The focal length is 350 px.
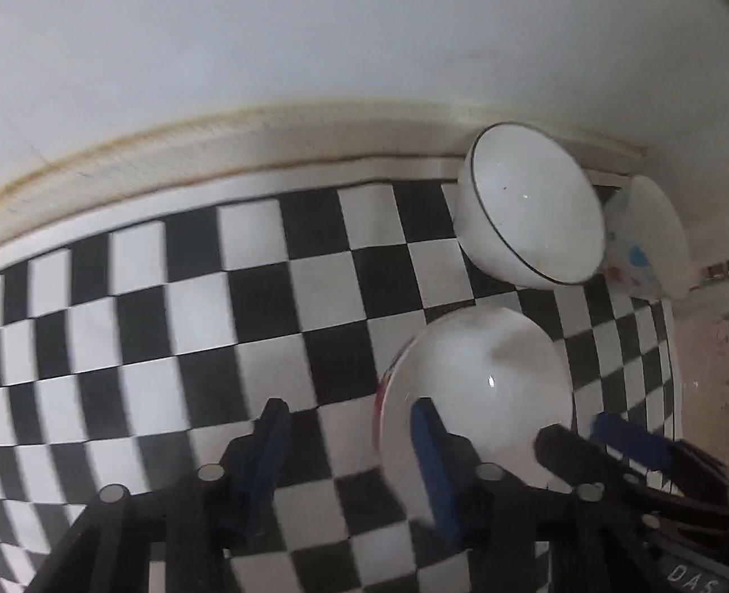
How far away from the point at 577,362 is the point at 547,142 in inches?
8.19

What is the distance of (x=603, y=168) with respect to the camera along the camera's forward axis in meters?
0.36

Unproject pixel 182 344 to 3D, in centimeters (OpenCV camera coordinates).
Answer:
(-12.1, 3.1, 20.5)

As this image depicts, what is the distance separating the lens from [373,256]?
0.25m

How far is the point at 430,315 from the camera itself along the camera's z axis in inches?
9.83

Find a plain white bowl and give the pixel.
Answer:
[481,377]

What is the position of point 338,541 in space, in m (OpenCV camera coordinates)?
(-0.017, 0.173, 0.199)

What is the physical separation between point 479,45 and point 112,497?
0.30 metres

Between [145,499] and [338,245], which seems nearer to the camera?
[145,499]

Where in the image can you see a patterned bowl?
[645, 243]

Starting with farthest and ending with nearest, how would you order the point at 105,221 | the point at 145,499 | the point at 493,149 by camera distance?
the point at 493,149 → the point at 105,221 → the point at 145,499

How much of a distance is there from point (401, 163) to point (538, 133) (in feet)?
0.44

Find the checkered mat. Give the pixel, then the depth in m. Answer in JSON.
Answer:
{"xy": [177, 293], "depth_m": 0.210}

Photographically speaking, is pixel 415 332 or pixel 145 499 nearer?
pixel 145 499

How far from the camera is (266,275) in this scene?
22.8cm

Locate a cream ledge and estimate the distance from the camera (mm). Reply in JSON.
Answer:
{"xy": [233, 129], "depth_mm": 220}

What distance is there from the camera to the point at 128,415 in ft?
0.60

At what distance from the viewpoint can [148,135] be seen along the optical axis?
193 mm

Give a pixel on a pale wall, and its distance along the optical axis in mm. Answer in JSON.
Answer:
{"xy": [289, 34], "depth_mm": 159}

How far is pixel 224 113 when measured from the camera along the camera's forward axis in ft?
0.67

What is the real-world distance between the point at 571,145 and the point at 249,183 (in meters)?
0.35

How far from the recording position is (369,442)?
220mm
